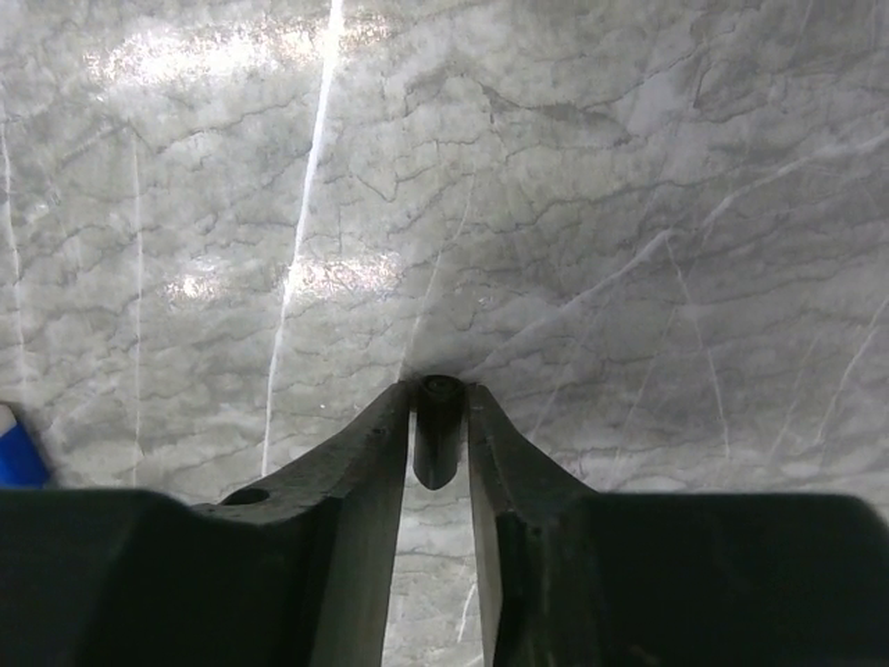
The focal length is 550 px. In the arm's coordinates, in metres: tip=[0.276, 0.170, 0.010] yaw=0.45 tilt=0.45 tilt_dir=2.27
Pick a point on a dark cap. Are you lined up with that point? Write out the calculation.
Dark cap: pixel (438, 432)
Spot straight below the gripper: (435, 398)
Error right in the picture ~ 0.002 m
Error up in the picture ~ -0.008 m
Picture right, in the arm's axes = (cos(yaw), sin(yaw)) = (cos(0.45), sin(0.45)) = (0.900, 0.435)
Picture up, in the arm's axes = (-sin(yaw), cos(yaw)) = (-0.435, 0.900)
Move = error right * picture right + error up * picture up = 0.002 * (0.900, 0.435) + (-0.008) * (-0.435, 0.900) = (0.005, -0.006) m
New position = tip + move = (0.276, 0.170) + (0.005, -0.006) = (0.281, 0.164) m
Distance to move = sqrt(0.005**2 + (-0.006)**2) = 0.008 m
Lined up (within 0.02 m)? 0.008 < 0.02, so yes
